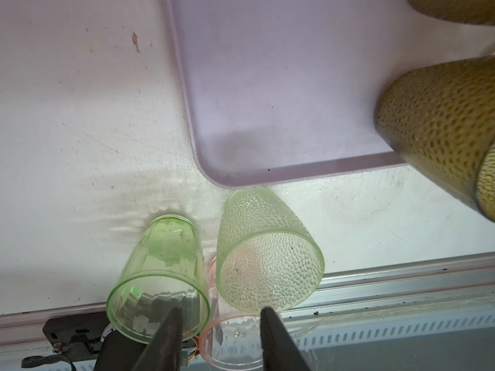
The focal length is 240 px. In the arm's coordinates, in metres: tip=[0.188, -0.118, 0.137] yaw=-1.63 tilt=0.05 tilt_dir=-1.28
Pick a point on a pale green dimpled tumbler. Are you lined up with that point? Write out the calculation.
Pale green dimpled tumbler: pixel (258, 226)
Where the gripper would land: (210, 181)
Offset right in the picture ~ 0.028 m
Offset up in the picture ~ 0.003 m
Picture right, in the arm's axes = (cos(yaw), sin(yaw)) = (cos(-1.63), sin(-1.63)) = (-0.059, -0.998)
Picture up, in the arm's axes = (-sin(yaw), cos(yaw)) = (0.998, -0.059)
Move = offset right * picture right + offset up * picture up = 0.028 * (-0.059, -0.998) + 0.003 * (0.998, -0.059) = (0.001, -0.028) m
Target = tip + move = (0.188, -0.118) + (0.001, -0.028) = (0.189, -0.146) m
Distance to move = sqrt(0.001**2 + (-0.028)**2) = 0.028 m
Lined up (within 0.02 m)? 0.028 >= 0.02, so no
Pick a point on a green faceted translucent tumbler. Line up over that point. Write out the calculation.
Green faceted translucent tumbler: pixel (166, 267)
Where the gripper would land: (210, 181)
Offset right in the picture ~ -0.032 m
Offset up in the picture ~ -0.027 m
Picture right, in the arm's axes = (cos(yaw), sin(yaw)) = (cos(-1.63), sin(-1.63)) = (-0.059, -0.998)
Picture up, in the arm's axes = (-sin(yaw), cos(yaw)) = (0.998, -0.059)
Move = offset right * picture right + offset up * picture up = -0.032 * (-0.059, -0.998) + (-0.027) * (0.998, -0.059) = (-0.025, 0.034) m
Target = tip + move = (0.188, -0.118) + (-0.025, 0.034) = (0.163, -0.084) m
Distance to move = sqrt((-0.025)**2 + 0.034**2) = 0.042 m
Lined up to begin with (within 0.02 m)? 0.042 >= 0.02, so no
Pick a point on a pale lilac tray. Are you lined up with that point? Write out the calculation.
Pale lilac tray: pixel (291, 52)
Where the gripper would land: (210, 181)
Offset right in the picture ~ 0.058 m
Offset up in the picture ~ 0.096 m
Picture right, in the arm's axes = (cos(yaw), sin(yaw)) = (cos(-1.63), sin(-1.63)) = (-0.059, -0.998)
Picture up, in the arm's axes = (-sin(yaw), cos(yaw)) = (0.998, -0.059)
Move = offset right * picture right + offset up * picture up = 0.058 * (-0.059, -0.998) + 0.096 * (0.998, -0.059) = (0.092, -0.064) m
Target = tip + move = (0.188, -0.118) + (0.092, -0.064) = (0.280, -0.182) m
Distance to move = sqrt(0.092**2 + (-0.064)**2) = 0.112 m
Lined up (within 0.02 m)? 0.112 >= 0.02, so no
